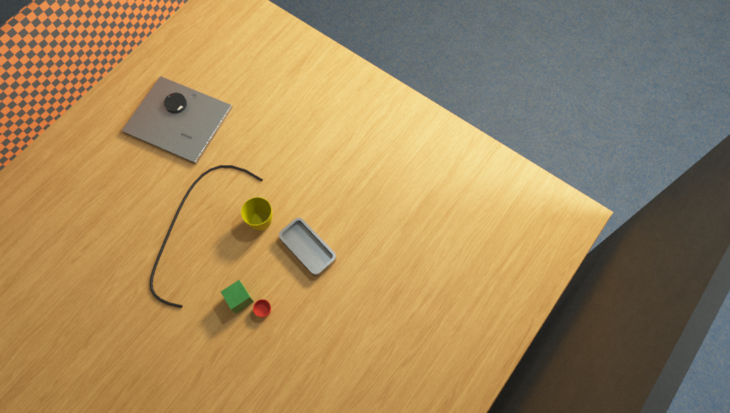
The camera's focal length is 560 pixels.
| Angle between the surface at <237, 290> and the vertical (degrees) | 90 |
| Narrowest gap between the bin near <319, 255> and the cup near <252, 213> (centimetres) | 2.8 |
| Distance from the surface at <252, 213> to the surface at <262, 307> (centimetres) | 20.9 |
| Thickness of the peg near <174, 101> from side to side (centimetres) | 5.1 |
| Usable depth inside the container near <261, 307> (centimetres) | 1.4 |
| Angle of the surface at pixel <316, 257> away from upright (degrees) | 90 |
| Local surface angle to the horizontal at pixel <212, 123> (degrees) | 1 |
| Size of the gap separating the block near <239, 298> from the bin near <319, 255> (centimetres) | 11.9 |
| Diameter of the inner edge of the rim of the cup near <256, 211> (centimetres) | 6.2 |
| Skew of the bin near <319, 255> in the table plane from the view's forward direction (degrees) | 42 |
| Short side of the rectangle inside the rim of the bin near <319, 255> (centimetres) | 5.2 |
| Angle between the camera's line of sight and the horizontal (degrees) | 68 |
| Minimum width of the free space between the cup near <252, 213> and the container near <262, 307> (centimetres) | 15.0 |
